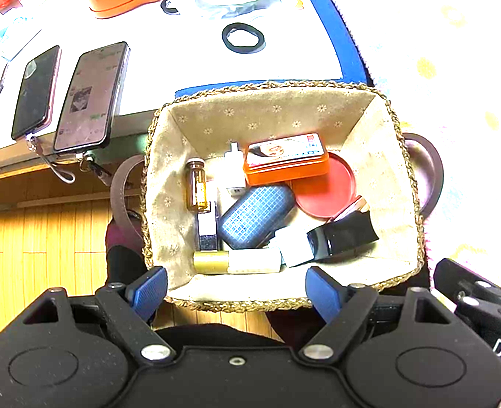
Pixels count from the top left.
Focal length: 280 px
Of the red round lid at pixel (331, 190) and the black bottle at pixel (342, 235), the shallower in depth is the black bottle.
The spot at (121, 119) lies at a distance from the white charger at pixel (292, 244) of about twenty-four centimetres.
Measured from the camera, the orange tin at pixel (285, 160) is twenty-six centimetres away.
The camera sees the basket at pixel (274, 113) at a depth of twenty-six centimetres.
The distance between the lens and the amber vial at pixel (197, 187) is twenty-eight centimetres.
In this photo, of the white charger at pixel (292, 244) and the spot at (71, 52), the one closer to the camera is the white charger at pixel (292, 244).
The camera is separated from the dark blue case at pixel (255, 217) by twenty-seven centimetres.
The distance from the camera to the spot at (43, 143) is twenty-nine centimetres.
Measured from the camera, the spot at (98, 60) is twenty-eight centimetres away.
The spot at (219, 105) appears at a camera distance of twenty-five centimetres.
